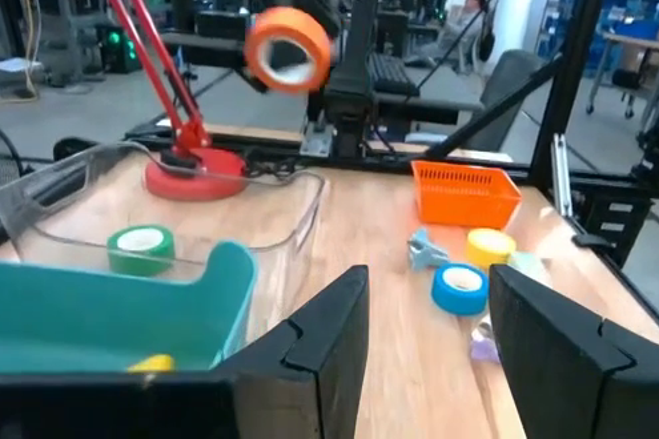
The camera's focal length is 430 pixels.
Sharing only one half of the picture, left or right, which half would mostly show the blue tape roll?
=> right
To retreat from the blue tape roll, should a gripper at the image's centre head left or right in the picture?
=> left
